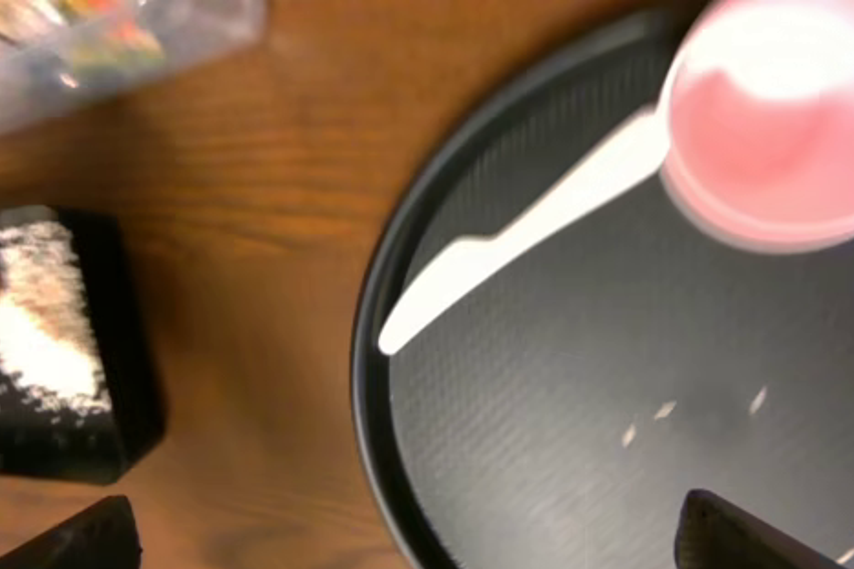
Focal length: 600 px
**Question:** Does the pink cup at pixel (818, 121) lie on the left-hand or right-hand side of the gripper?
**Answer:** right

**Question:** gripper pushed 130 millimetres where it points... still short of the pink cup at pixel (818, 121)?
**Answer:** yep

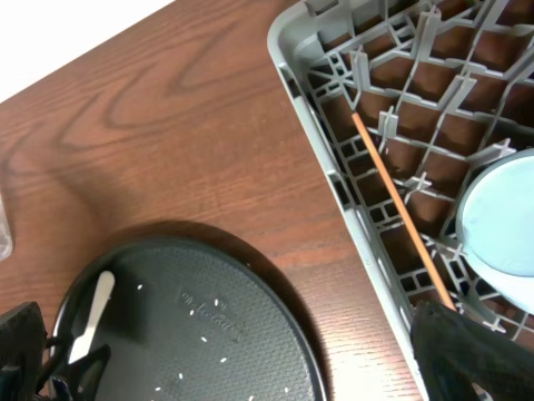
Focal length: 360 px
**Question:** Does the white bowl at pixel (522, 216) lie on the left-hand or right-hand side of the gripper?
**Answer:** right

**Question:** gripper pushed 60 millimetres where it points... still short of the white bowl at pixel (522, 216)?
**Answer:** yep

